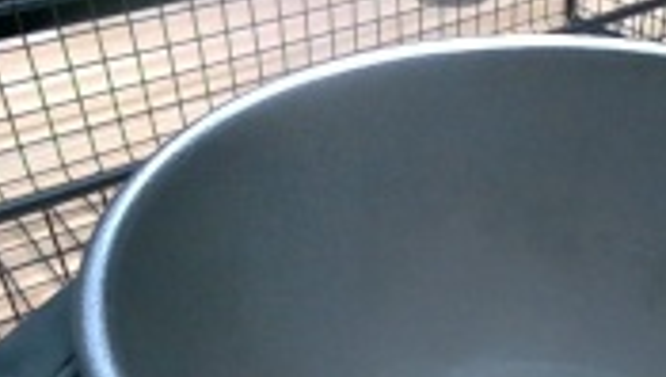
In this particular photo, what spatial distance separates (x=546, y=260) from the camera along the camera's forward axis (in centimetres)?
11.9

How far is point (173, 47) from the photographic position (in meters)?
0.471

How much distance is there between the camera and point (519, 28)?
1.563ft

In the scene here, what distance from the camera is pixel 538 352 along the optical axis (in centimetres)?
12.4

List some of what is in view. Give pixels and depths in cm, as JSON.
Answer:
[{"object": "cup", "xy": [587, 359], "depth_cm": 12.1}]

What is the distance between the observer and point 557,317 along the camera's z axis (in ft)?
0.399

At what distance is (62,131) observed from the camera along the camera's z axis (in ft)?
1.295

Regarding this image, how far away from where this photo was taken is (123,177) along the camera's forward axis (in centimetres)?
20.0
